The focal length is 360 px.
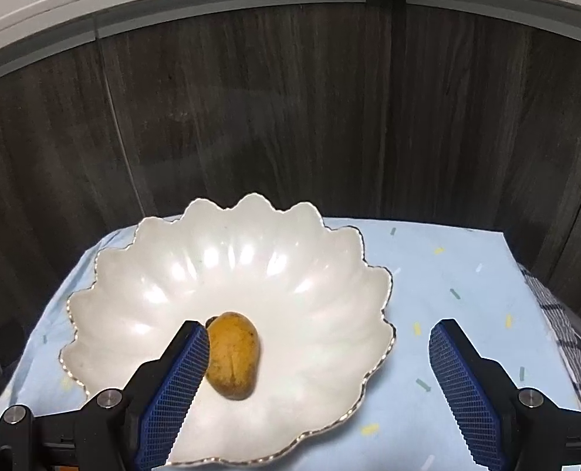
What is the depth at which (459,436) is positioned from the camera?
0.229 m

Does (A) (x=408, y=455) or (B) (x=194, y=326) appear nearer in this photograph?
(B) (x=194, y=326)

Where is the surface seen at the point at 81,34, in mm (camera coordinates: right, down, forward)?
(-267, -246, 346)

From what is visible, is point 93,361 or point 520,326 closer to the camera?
point 93,361

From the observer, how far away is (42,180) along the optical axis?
0.425 meters

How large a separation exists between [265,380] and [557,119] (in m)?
0.396

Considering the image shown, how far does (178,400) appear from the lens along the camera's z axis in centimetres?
8.9

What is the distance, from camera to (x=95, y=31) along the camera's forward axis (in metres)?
0.352

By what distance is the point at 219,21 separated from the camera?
41.2cm

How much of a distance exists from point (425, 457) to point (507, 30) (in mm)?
442

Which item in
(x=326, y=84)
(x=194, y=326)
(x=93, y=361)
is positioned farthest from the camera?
(x=326, y=84)

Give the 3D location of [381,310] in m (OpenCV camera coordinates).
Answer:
(0.070, 0.058, 0.271)

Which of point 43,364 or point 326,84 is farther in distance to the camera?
point 326,84

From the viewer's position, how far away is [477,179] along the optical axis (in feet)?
1.480

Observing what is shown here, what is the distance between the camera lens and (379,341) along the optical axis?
9.75 inches

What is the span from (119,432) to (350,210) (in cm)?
65.6

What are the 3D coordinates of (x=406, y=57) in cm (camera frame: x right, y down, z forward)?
(17.9, -28.0, 49.8)

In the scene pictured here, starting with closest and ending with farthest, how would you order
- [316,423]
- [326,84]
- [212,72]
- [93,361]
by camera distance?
[316,423], [93,361], [212,72], [326,84]

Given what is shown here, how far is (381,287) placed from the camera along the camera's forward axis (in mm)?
284

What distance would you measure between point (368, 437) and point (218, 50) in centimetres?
47.4

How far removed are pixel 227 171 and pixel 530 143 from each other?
16.79 inches

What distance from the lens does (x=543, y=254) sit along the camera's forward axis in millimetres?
373

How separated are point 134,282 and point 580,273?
49.8 cm
